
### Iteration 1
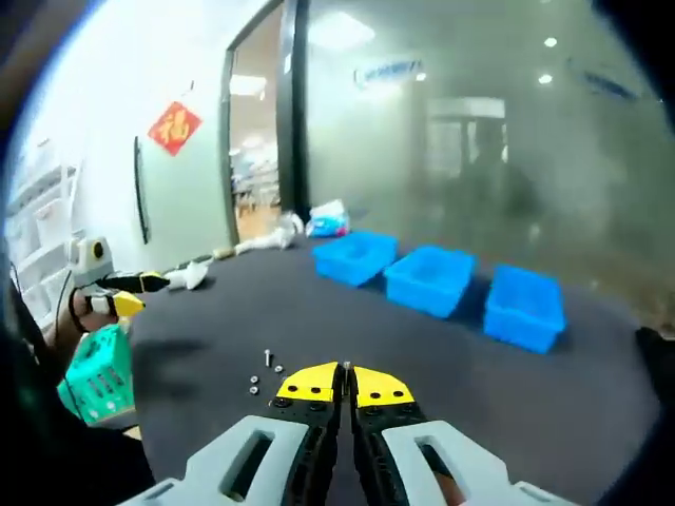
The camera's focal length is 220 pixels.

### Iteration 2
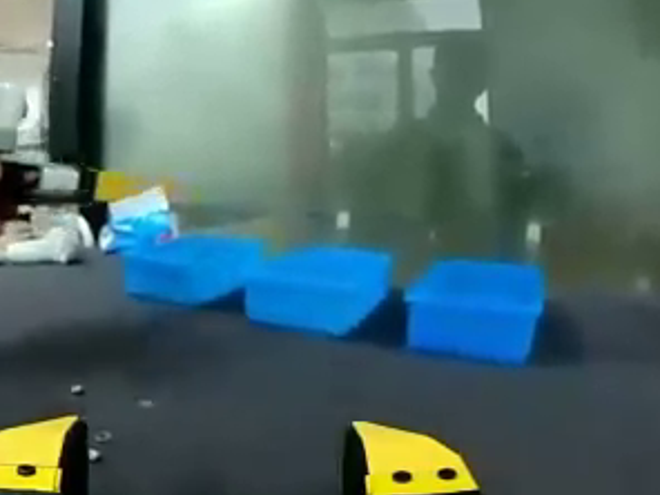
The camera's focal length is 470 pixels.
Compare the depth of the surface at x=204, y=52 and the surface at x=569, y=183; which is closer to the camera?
the surface at x=569, y=183
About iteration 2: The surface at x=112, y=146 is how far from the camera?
90.8 centimetres
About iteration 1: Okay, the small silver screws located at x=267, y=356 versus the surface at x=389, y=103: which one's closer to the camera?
the small silver screws located at x=267, y=356
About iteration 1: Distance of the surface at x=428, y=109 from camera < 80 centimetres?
yes
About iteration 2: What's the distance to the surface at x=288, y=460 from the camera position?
23.9 centimetres
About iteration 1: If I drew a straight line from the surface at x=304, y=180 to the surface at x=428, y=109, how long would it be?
57.6 centimetres
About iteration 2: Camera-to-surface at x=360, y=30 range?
66.9 centimetres
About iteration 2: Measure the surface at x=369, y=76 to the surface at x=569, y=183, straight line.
33.4 centimetres
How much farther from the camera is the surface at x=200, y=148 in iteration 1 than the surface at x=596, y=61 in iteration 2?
67.0 centimetres
